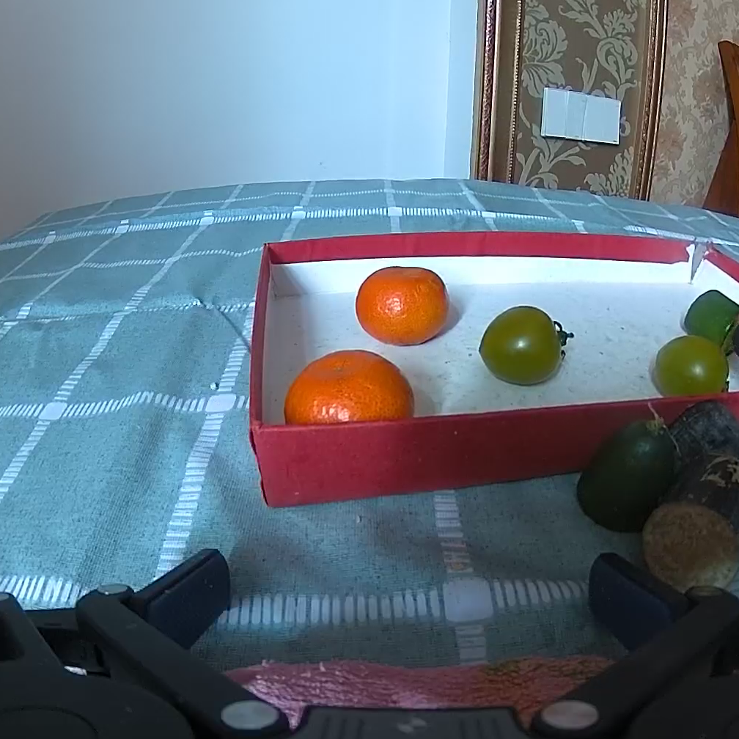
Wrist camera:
1. Check whether the width of the dark green fruit located at 520,347 is under 1 cm. (yes/no)
No
2. What's the depth to the red box located at 476,429?
Around 17.0 cm
3. How far back from the lens is the dark green fruit located at 520,347?
Around 22.6 cm
